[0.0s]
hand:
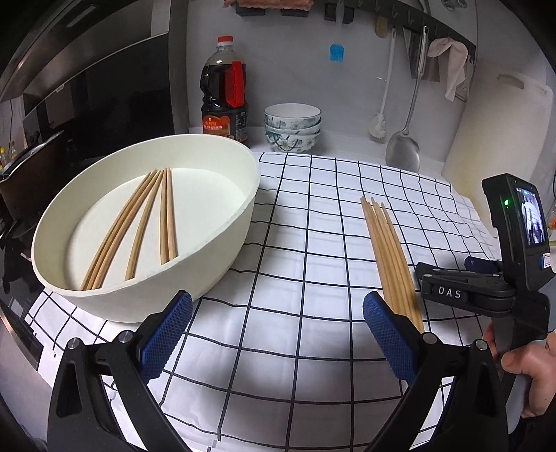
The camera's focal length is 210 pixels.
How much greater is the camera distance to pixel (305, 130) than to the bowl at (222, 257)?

20.1 centimeters

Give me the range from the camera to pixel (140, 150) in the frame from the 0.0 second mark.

27.5 centimeters

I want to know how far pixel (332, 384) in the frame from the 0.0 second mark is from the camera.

13.1 centimeters

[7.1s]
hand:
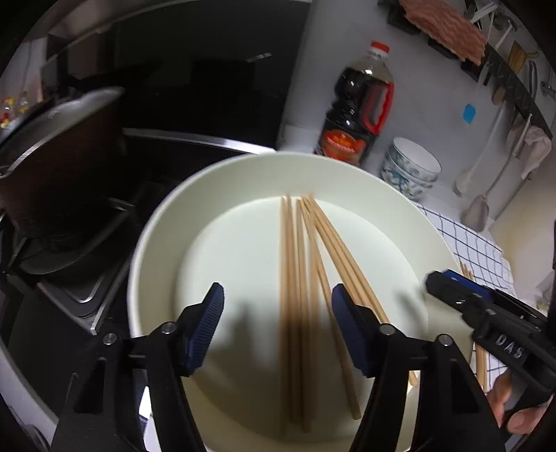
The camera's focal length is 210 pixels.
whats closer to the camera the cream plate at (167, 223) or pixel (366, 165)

the cream plate at (167, 223)

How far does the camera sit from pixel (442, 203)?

43.1 centimeters

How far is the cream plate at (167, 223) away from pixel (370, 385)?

20.9 centimeters

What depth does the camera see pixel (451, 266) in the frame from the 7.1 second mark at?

17.0 centimeters

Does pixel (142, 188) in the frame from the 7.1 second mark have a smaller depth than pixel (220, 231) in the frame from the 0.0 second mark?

nope

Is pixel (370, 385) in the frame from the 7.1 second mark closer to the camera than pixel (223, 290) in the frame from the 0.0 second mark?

yep

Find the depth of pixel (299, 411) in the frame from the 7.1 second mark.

10.9 centimeters

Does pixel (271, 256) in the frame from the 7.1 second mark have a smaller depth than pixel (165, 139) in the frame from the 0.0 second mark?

yep

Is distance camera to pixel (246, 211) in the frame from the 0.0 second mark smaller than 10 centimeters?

nope

